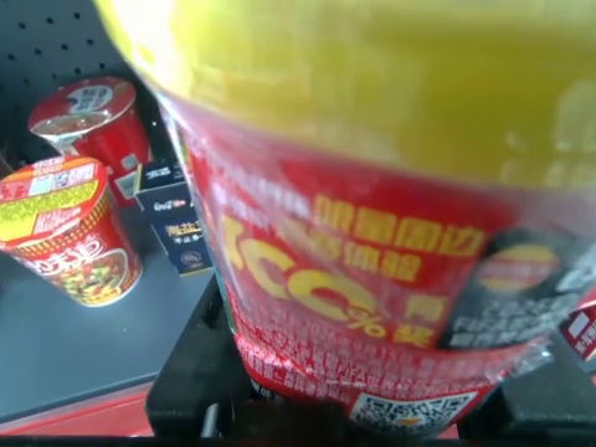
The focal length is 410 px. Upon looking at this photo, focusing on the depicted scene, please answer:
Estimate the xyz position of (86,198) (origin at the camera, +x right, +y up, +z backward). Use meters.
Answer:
(-0.149, 0.018, -0.297)

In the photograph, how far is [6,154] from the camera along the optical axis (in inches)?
16.63

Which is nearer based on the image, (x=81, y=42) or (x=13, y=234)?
(x=13, y=234)

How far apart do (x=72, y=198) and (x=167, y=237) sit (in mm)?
71

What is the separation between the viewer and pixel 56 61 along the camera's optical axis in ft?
1.321

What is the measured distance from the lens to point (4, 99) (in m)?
0.416

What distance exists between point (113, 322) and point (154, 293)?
0.039 metres

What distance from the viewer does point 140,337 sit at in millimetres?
336

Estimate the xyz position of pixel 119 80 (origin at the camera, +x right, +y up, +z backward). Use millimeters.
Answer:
(-172, 139, -407)

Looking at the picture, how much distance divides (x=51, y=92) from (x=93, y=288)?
0.719 feet

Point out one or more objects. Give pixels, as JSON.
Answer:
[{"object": "red noodle cup", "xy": [380, 248]}]

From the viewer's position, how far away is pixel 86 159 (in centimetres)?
32.4

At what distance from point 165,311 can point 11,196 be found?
5.55 inches

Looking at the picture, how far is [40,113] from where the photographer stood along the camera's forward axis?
38.0 centimetres

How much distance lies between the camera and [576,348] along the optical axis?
0.681 m

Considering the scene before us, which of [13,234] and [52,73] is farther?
[52,73]

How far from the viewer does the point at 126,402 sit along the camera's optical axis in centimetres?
30.5
